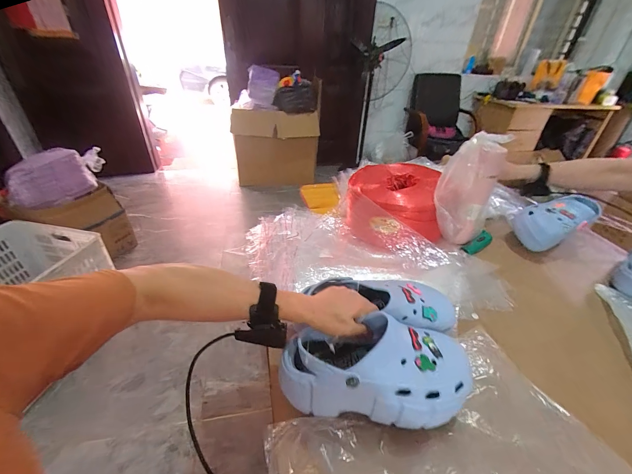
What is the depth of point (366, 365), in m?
0.330
